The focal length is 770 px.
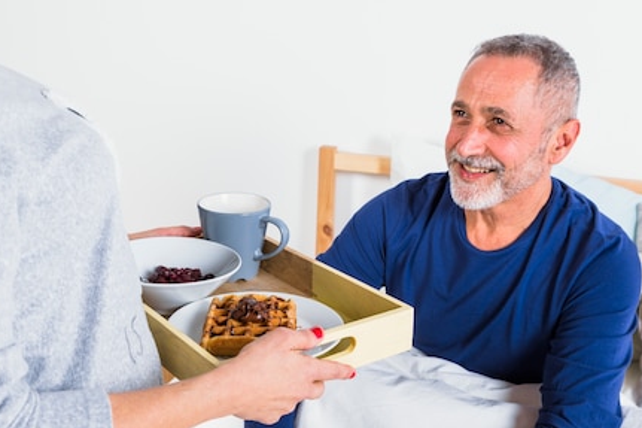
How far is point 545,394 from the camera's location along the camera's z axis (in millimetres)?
1282

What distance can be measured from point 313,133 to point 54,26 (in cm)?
92

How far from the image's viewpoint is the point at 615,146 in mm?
1928

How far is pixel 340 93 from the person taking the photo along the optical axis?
83.4 inches

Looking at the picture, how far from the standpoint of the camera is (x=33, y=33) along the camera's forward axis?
2.42 m

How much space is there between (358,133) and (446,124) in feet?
0.81

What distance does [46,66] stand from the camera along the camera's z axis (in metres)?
2.44

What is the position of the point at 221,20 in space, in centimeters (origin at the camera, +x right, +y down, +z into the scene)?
(-28, -55, 219)

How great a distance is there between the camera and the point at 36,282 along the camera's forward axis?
2.14 ft

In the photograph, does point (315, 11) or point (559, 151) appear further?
point (315, 11)

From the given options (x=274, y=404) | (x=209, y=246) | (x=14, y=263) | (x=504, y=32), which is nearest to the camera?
(x=14, y=263)

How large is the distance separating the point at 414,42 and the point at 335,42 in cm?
22

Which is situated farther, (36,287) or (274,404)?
(274,404)

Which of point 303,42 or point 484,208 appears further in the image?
point 303,42

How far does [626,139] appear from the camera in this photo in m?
1.92

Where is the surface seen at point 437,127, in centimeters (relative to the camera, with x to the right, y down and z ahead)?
(31, -23, 206)

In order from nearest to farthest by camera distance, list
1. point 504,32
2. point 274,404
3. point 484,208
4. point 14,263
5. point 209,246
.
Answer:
point 14,263, point 274,404, point 209,246, point 484,208, point 504,32

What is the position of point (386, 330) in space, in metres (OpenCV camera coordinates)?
(0.08, 0.15, 0.96)

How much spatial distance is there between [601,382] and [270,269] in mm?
565

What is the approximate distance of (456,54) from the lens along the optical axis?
2.00 m

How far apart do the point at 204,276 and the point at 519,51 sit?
2.35 feet

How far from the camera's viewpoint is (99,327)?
716mm

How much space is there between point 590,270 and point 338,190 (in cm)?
97
